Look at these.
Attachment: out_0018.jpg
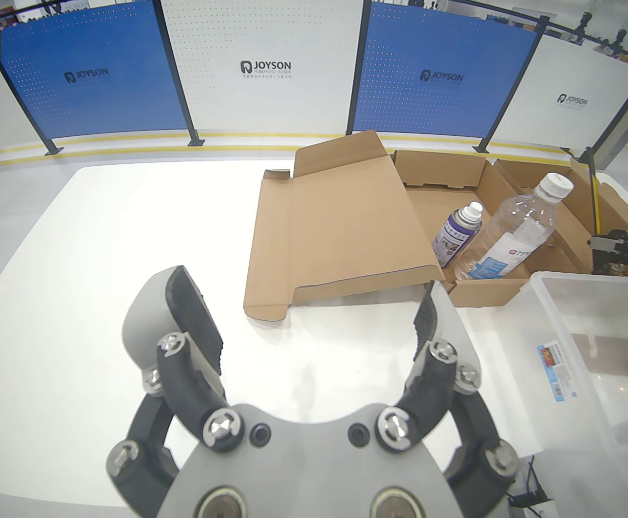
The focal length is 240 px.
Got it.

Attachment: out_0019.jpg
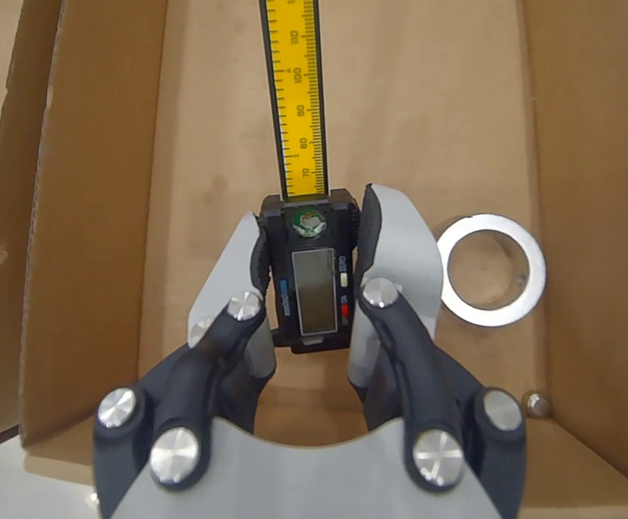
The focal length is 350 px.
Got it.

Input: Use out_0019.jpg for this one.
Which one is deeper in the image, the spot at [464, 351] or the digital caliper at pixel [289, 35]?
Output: The spot at [464, 351] is further away.
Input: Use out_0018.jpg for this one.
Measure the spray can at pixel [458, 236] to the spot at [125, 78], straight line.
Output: Around 2646 millimetres.
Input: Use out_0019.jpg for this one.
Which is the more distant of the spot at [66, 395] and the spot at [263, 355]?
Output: Looks like the spot at [66, 395].
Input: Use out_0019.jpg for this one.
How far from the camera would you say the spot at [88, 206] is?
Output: The spot at [88, 206] sits about 145 millimetres away.
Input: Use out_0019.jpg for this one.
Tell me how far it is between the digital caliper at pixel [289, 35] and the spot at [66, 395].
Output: Around 157 millimetres, point to point.
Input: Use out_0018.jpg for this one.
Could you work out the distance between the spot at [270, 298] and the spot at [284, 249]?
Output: That's roughly 92 millimetres.
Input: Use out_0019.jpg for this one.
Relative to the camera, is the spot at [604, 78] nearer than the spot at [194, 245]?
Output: yes
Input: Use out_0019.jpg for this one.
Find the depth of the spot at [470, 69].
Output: About 167 millimetres.
